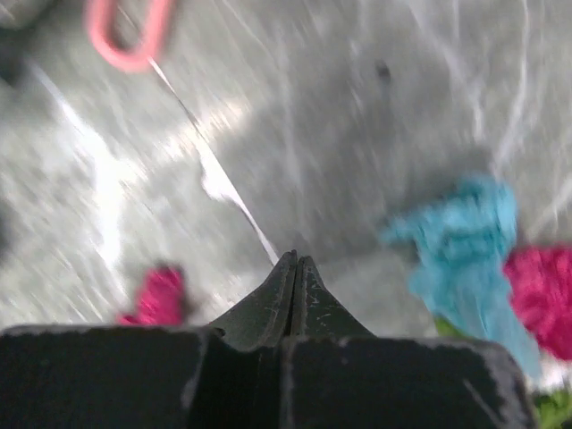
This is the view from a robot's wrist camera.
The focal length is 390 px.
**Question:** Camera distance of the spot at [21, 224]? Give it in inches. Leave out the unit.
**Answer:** 5.9

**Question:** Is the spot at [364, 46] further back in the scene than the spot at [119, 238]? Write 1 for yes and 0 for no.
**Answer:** 0

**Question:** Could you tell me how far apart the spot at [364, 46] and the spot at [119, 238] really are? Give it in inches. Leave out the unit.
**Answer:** 4.5

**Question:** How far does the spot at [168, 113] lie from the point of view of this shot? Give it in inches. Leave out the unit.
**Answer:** 5.3

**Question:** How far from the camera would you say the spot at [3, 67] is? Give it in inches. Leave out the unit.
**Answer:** 4.7

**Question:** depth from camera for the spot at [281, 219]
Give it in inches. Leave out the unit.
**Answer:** 5.9

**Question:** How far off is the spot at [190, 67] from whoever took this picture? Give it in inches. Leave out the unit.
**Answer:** 5.1

